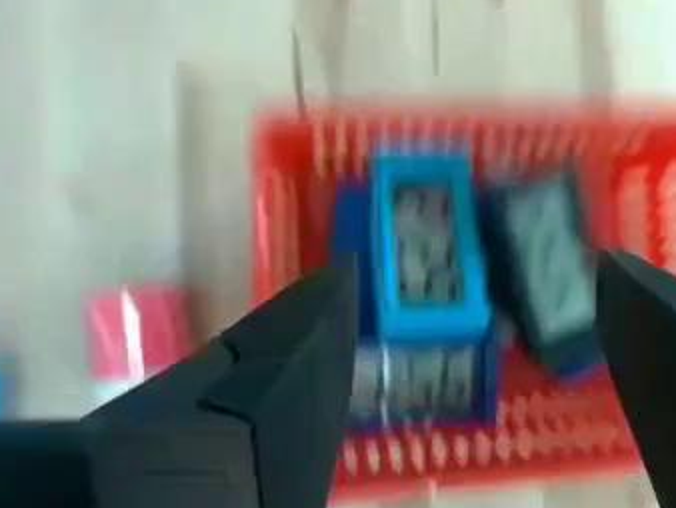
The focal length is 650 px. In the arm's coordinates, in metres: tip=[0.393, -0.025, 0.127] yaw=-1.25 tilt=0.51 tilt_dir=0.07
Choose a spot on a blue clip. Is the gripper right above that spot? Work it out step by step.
Blue clip: at (431, 265)
Going straight down, the gripper lands at: (417, 273)
Error right in the image ≈ 0.005 m
Error up in the image ≈ 0.003 m
Image right, in the arm's axes = (cos(yaw), sin(yaw)) = (cos(-1.25), sin(-1.25)) = (0.315, -0.949)
Image up, in the arm's axes = (-sin(yaw), cos(yaw)) = (0.949, 0.315)
Move = error right × image right + error up × image up = 0.005 × (0.315, -0.949) + 0.003 × (0.949, 0.315) = (0.004, -0.004) m
Target = tip + move = (0.393, -0.025) + (0.004, -0.004) = (0.397, -0.029) m
Length of the move = √(0.004² + (-0.004)²) = 0.006 m
Lined up (within 0.02 m)? 0.006 < 0.02, so yes
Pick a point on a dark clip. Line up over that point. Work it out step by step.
Dark clip: at (549, 291)
Going straight down, the gripper lands at: (417, 273)
Error right in the image ≈ 0.044 m
Error up in the image ≈ -0.005 m
Image right, in the arm's axes = (cos(yaw), sin(yaw)) = (cos(-1.25), sin(-1.25)) = (0.315, -0.949)
Image up, in the arm's axes = (-sin(yaw), cos(yaw)) = (0.949, 0.315)
Move = error right × image right + error up × image up = 0.044 × (0.315, -0.949) + (-0.005) × (0.949, 0.315) = (0.009, -0.043) m
Target = tip + move = (0.393, -0.025) + (0.009, -0.043) = (0.402, -0.068) m
Length of the move = √(0.009² + (-0.043)²) = 0.044 m
Lined up already (within 0.02 m)? 0.044 ≥ 0.02, so no
